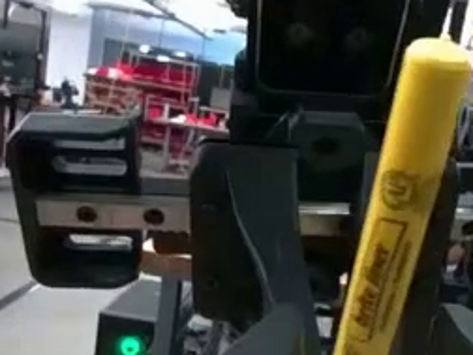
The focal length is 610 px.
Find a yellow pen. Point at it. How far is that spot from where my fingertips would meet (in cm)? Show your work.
Where the fingertips would meet: at (381, 335), depth: about 11.0 cm
Yellow pen: at (372, 324), depth: about 11.2 cm
Ahead = object depth - fingertip depth = 11.2 - 11.0 = 0.2 cm
Right of the fingertips: about -0.1 cm
Down from the fingertips: about -0.2 cm
Straight-line distance = sqrt(ahead^2 + right^2 + down^2) = sqrt(0.2^2 + (-0.1)^2 + (-0.2)^2) = 0.3 cm
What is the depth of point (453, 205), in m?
0.188
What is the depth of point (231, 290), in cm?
19.2
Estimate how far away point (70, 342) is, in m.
3.014
